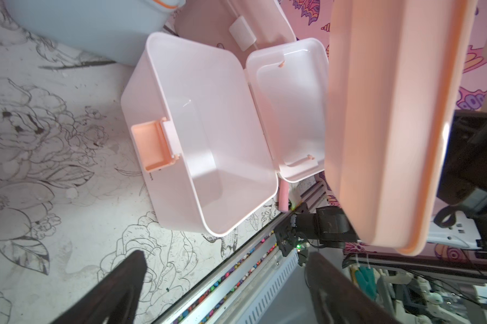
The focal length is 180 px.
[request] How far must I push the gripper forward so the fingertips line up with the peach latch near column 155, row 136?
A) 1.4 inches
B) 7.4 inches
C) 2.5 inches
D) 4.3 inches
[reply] D
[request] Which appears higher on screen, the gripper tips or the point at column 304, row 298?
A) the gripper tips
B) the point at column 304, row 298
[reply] A
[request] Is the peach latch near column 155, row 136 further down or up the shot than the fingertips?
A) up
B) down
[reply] A
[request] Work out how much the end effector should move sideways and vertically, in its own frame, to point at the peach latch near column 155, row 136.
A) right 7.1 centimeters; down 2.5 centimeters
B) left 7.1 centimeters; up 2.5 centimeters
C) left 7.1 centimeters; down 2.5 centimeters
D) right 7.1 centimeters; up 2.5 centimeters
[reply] B
